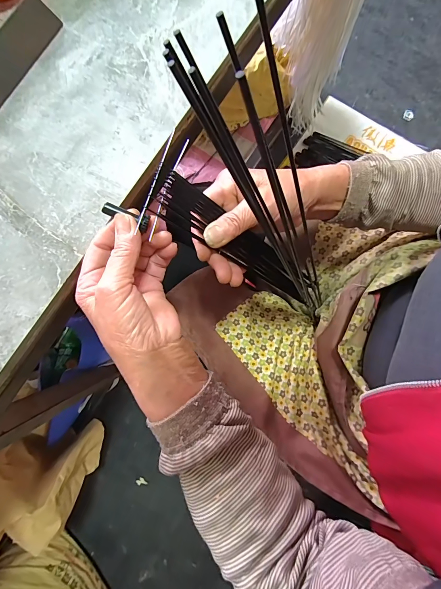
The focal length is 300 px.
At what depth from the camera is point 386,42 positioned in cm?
121.0

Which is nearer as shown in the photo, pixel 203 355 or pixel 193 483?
pixel 193 483

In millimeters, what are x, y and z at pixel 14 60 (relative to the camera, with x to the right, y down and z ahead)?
(-218, -246, 292)

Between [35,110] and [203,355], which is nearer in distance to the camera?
[35,110]

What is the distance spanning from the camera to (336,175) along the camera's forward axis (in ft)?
0.960

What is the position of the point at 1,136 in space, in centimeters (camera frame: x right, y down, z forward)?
(-22.6, -16.2, 29.1)

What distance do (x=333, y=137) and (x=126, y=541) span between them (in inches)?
61.70

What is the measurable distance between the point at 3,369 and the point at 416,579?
13.35 inches

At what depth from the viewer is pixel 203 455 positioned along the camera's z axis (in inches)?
9.35

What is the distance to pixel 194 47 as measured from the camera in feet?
1.001

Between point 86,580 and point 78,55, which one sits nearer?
point 78,55

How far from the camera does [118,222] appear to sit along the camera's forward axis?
23.8 centimetres

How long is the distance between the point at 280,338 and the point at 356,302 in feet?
0.377

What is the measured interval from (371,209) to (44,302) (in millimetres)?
333

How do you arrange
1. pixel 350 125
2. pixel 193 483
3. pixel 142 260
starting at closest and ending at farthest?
pixel 193 483, pixel 142 260, pixel 350 125

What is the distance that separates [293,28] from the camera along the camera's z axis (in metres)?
0.739

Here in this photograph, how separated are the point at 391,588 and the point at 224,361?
0.261 metres

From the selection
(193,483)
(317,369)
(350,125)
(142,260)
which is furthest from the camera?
(350,125)

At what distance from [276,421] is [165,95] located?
41.2cm

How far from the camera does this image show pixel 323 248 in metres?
0.449

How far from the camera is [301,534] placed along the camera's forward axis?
25.1cm

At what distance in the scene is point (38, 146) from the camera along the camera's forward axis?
0.291 meters

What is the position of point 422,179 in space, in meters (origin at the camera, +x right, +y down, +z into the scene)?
(0.203, -0.117, 0.305)
